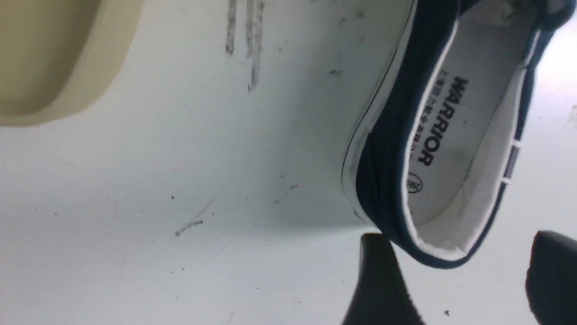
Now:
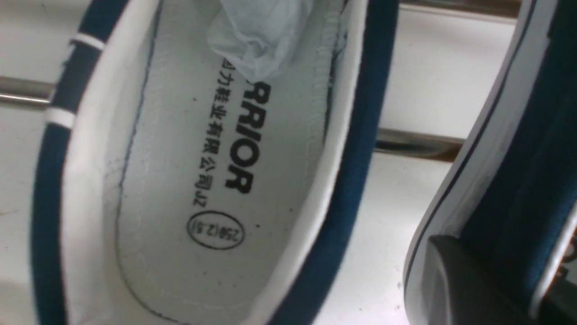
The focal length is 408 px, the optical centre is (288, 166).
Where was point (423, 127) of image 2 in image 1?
out of view
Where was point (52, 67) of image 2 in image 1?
out of view
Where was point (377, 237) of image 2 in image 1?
out of view
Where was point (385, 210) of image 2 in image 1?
out of view
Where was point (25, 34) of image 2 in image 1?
out of view
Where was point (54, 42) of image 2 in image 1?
out of view
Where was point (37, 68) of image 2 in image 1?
out of view
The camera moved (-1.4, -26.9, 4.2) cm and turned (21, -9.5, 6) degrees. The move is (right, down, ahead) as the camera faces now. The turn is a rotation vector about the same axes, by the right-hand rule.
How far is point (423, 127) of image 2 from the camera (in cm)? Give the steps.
Same point in image 1: out of view, so can't triangulate
Estimated depth ≈ 22.6 cm
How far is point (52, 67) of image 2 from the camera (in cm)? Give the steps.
Same point in image 1: out of view, so can't triangulate
Estimated depth ≈ 22.6 cm
